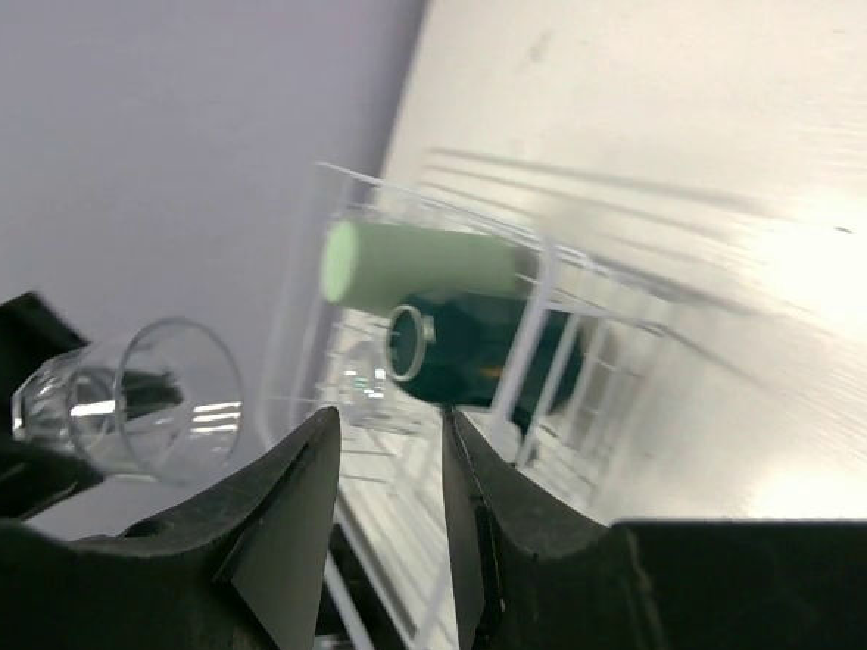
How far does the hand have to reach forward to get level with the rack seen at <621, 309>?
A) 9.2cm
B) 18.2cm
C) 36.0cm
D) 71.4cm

B

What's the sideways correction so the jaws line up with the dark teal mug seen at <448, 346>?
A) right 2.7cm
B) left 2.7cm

A

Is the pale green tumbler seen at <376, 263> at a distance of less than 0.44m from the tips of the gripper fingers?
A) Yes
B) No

A

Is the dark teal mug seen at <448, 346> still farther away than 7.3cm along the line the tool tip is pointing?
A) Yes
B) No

A

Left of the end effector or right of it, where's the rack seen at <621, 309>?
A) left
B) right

B

